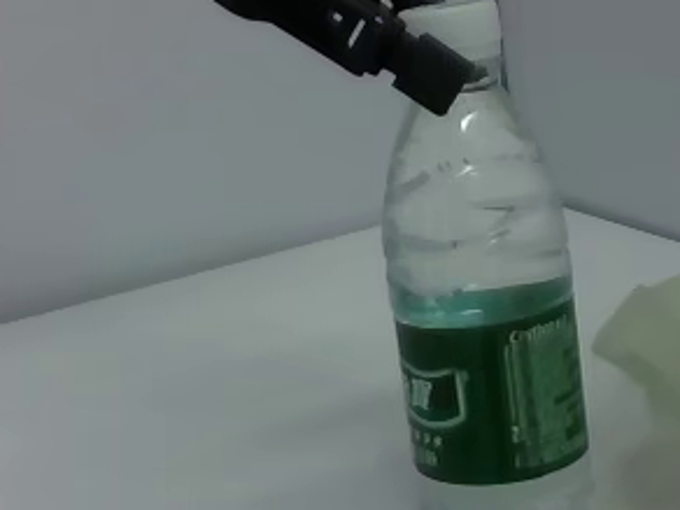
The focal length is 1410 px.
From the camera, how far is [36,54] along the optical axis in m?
0.836

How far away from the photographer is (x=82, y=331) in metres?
0.800

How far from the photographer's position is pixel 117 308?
0.837 m

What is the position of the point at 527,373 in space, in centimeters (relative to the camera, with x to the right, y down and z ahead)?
(5.8, 3.7, 43.6)

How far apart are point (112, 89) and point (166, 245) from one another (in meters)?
0.102

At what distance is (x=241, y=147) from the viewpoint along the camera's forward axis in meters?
0.894

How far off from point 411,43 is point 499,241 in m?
0.066

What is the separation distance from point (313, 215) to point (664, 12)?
0.884 ft

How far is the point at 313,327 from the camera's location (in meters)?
0.750

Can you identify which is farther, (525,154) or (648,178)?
(648,178)

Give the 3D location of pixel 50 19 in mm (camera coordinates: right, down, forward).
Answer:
(-168, -136, 835)

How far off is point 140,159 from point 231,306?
123 millimetres

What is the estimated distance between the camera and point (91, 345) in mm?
774

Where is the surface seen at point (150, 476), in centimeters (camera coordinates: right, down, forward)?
(-7.9, 9.3, 58.9)

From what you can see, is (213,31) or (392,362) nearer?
(392,362)

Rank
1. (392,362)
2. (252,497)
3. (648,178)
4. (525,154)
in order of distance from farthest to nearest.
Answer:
(648,178)
(392,362)
(252,497)
(525,154)

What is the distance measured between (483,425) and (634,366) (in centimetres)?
7.3

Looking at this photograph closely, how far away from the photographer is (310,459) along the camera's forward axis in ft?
1.903

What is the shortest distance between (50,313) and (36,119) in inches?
4.50

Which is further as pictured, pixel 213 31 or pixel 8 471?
pixel 213 31

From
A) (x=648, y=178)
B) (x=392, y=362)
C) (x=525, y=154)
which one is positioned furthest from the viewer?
(x=648, y=178)

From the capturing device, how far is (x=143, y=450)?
0.619 metres

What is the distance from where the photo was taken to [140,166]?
0.872m
